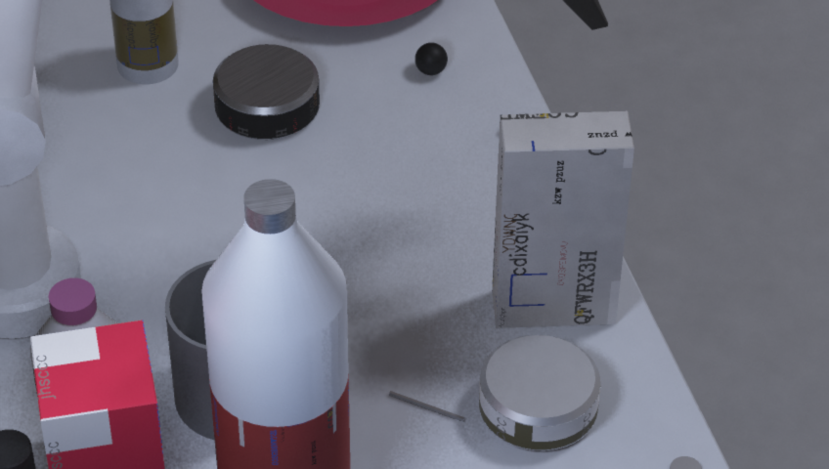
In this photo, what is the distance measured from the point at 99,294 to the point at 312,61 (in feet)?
1.007

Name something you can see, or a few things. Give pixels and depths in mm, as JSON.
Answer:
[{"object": "ball", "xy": [431, 59], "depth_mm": 1845}]

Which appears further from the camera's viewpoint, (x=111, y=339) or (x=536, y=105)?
(x=536, y=105)

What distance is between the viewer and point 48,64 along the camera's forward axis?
1.871 meters

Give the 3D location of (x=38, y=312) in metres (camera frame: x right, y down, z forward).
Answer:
(-0.273, 0.056, 1.639)

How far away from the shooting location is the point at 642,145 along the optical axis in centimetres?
313.4

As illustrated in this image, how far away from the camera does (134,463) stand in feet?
4.560

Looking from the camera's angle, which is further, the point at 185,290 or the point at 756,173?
the point at 756,173

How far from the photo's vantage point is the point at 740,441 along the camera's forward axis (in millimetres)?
2762

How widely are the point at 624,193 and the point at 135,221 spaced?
39.9 centimetres

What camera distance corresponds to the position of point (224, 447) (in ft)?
4.725

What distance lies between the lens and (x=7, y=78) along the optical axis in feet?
4.937

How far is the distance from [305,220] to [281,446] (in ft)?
1.191

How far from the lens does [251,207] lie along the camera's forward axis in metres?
1.311

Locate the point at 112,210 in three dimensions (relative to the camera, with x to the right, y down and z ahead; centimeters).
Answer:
(-23.4, -1.9, 175.1)

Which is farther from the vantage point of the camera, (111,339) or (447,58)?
(447,58)

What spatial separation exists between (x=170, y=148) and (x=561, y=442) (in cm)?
42.9

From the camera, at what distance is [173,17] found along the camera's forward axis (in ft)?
6.011
